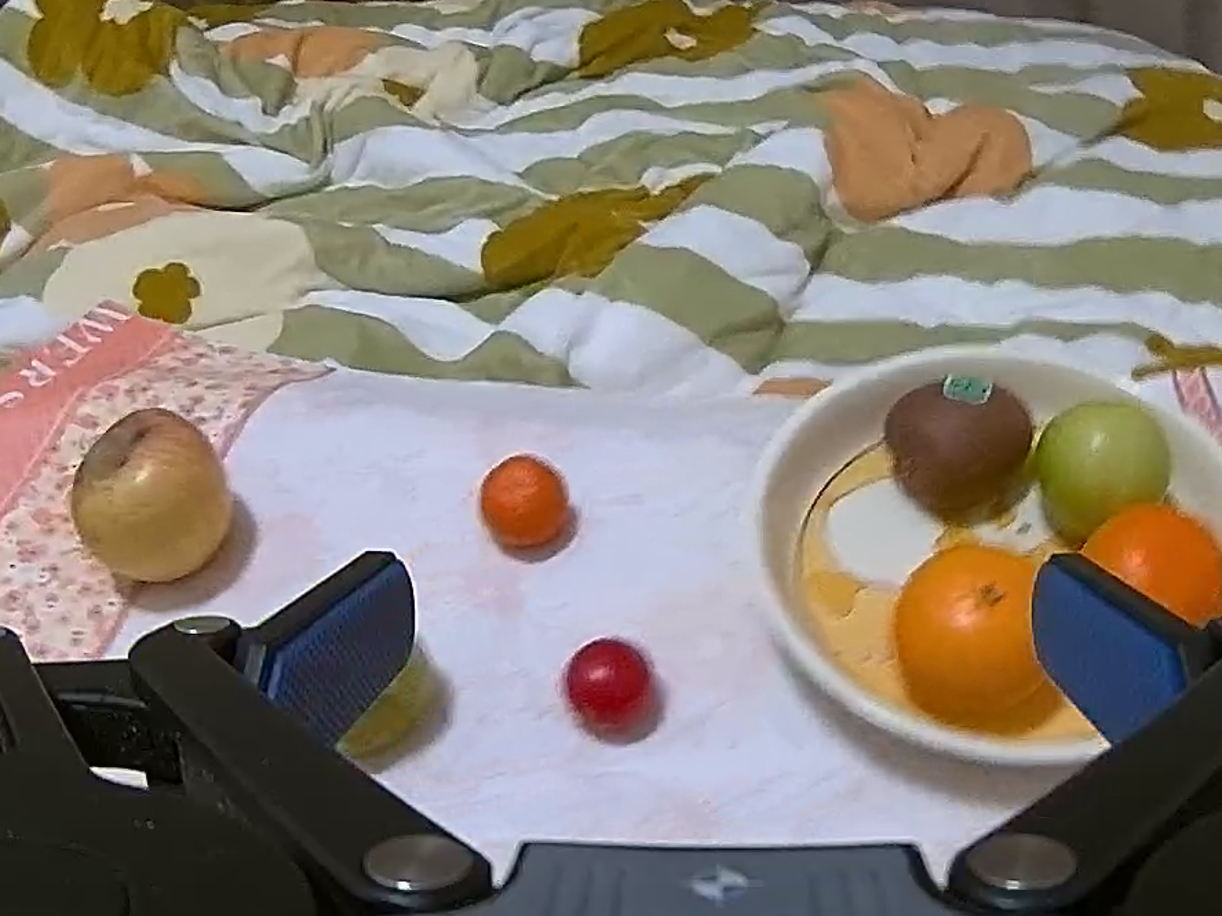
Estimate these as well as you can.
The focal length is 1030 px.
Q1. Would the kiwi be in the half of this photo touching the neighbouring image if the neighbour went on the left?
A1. no

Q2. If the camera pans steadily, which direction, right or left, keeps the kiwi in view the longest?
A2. right

